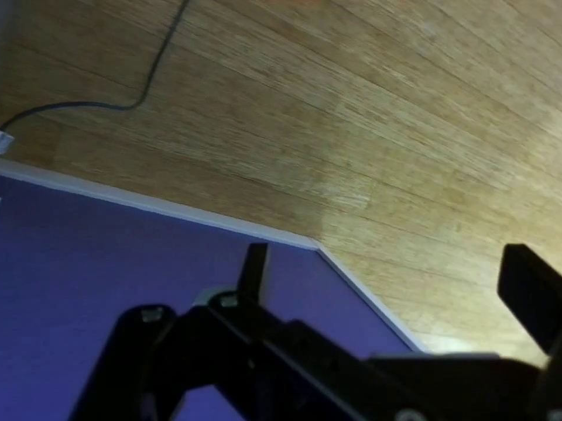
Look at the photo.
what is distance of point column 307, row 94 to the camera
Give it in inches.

About 50.8 inches from the camera.

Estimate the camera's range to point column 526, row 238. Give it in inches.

Around 75.6 inches.

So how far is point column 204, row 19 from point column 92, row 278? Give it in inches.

Around 27.4 inches, point to point.

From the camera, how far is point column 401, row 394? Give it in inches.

Point column 401, row 394 sits about 2.9 inches away.

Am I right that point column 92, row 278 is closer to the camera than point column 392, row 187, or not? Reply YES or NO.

YES.

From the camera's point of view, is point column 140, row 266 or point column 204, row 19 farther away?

That would be point column 204, row 19.

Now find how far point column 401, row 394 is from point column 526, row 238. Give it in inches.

~85.0 inches

